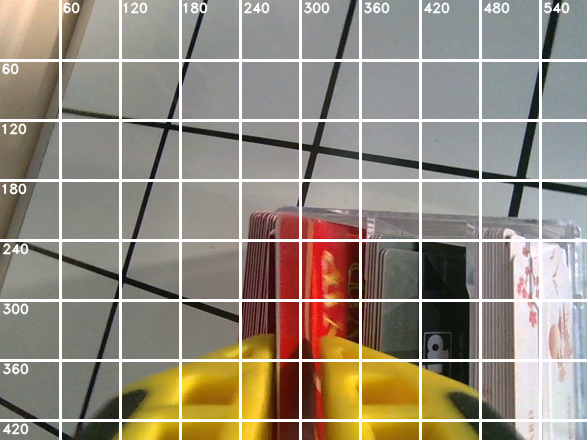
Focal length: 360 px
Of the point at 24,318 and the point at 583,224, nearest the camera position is the point at 583,224.
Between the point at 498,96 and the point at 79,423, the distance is 29.4 centimetres.
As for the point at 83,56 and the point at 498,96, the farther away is the point at 83,56.
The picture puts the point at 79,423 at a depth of 21.6 centimetres.
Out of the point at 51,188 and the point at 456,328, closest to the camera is the point at 456,328.
